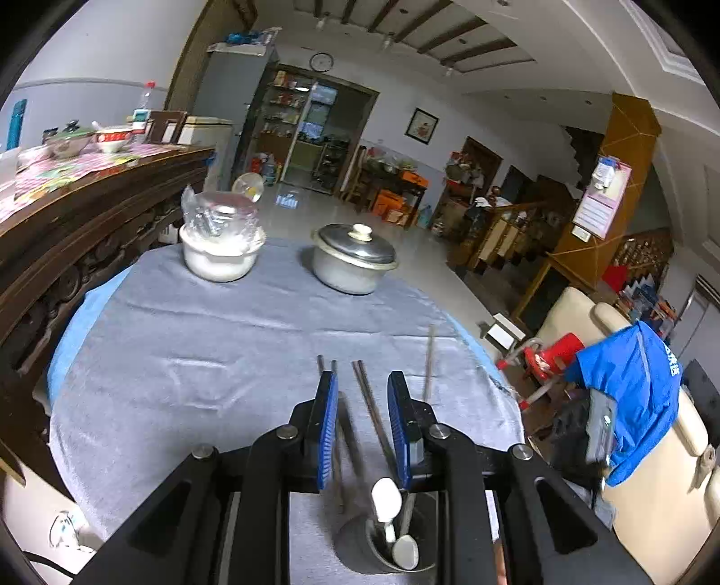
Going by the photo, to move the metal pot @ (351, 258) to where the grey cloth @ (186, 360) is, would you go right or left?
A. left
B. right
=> A
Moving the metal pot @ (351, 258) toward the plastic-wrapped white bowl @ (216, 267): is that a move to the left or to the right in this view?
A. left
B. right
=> A
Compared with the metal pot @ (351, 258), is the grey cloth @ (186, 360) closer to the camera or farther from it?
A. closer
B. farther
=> A
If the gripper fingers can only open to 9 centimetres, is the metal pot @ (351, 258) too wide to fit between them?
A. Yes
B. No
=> A
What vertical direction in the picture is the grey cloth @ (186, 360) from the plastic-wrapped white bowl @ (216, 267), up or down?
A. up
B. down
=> B
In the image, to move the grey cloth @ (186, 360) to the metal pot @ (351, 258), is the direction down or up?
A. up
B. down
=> A
